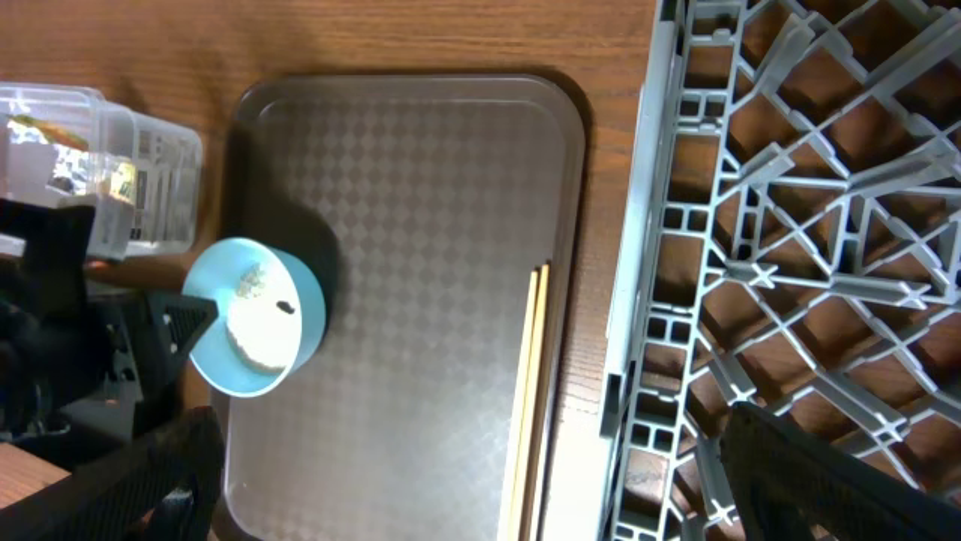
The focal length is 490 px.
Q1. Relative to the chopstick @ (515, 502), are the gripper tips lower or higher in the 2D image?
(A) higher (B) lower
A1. A

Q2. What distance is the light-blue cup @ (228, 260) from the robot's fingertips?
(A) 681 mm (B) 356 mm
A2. B

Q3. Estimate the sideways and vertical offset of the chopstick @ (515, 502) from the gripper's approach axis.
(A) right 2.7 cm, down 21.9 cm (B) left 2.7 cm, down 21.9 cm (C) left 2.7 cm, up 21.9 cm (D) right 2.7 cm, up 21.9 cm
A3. A

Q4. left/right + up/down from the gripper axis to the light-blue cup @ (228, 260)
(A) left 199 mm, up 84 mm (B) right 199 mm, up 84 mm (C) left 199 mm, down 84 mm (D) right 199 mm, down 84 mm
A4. C

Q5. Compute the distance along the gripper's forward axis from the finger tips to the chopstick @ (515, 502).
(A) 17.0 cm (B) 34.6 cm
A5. A

